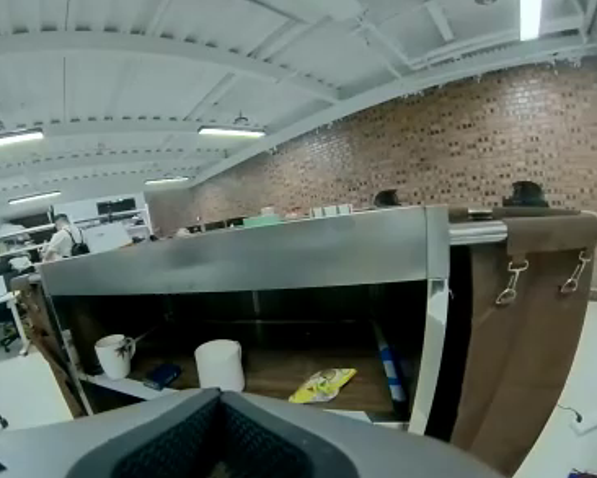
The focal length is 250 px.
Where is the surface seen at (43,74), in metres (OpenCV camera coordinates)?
(-2.168, -1.673, 1.292)

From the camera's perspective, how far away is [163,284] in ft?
1.014

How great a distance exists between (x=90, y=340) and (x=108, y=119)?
3466 mm

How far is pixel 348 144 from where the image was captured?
145.12 inches

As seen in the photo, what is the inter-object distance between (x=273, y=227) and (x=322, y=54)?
3.169m

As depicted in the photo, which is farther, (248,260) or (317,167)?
(317,167)

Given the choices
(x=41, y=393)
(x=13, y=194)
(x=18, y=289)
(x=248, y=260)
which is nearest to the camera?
(x=248, y=260)

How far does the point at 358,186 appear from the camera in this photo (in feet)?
12.075

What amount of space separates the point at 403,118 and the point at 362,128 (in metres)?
0.581

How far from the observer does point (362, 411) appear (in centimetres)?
34.5

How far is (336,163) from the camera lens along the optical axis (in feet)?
12.536

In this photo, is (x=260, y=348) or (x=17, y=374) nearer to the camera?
(x=260, y=348)

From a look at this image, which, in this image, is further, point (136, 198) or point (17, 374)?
point (136, 198)

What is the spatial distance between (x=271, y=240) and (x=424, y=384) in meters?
0.266

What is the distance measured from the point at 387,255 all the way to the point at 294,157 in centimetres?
417.4

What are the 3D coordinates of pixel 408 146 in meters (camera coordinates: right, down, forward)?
(1.462, -1.209, 3.207)

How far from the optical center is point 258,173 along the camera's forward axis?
466.8cm

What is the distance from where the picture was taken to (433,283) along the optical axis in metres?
0.270

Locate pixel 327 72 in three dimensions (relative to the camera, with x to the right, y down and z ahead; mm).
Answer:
(460, -2155, 3035)

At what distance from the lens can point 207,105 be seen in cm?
310.6

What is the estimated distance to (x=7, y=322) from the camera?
1688 mm

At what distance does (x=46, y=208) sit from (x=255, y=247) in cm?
557.3

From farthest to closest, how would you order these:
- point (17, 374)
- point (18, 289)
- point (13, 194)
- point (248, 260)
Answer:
point (13, 194)
point (17, 374)
point (18, 289)
point (248, 260)
